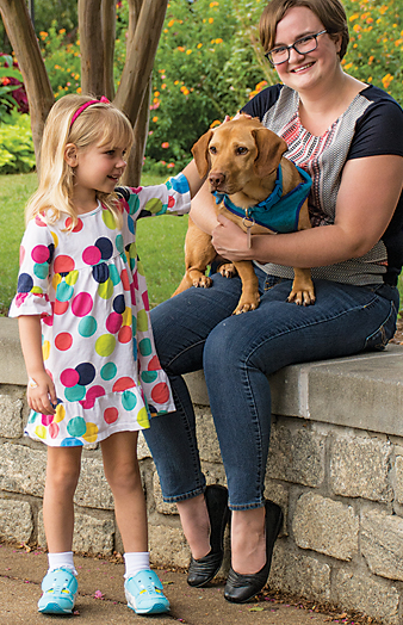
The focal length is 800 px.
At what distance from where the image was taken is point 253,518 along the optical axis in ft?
7.85

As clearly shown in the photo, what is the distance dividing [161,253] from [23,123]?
5360mm

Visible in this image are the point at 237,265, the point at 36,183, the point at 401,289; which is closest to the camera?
the point at 237,265

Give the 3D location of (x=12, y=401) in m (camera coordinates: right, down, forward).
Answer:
(-0.71, 0.34, 3.02)

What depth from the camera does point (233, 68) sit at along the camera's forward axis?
9.45 meters

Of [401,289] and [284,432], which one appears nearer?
[284,432]

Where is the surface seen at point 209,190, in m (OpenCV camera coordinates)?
(0.03, -0.41, 2.66)

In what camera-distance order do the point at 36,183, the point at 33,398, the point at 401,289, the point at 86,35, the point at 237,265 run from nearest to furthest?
the point at 33,398 → the point at 237,265 → the point at 86,35 → the point at 401,289 → the point at 36,183

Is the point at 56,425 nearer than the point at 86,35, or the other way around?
the point at 56,425

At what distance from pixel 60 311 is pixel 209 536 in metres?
0.90

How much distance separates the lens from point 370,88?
2636 millimetres

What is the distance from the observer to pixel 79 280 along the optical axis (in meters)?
2.35

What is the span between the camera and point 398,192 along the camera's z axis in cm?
249

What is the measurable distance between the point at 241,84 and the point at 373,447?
7820 mm

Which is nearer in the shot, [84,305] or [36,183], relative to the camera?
[84,305]

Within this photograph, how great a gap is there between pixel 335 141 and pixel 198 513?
4.20 feet

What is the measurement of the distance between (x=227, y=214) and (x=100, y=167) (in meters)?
0.49

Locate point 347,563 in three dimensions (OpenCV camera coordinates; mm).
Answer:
(447, 768, 2466)

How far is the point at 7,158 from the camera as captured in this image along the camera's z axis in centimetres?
954

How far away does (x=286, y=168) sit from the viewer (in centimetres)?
258

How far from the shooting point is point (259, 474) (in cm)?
238

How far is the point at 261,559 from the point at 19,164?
8.15m

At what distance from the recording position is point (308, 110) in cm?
272
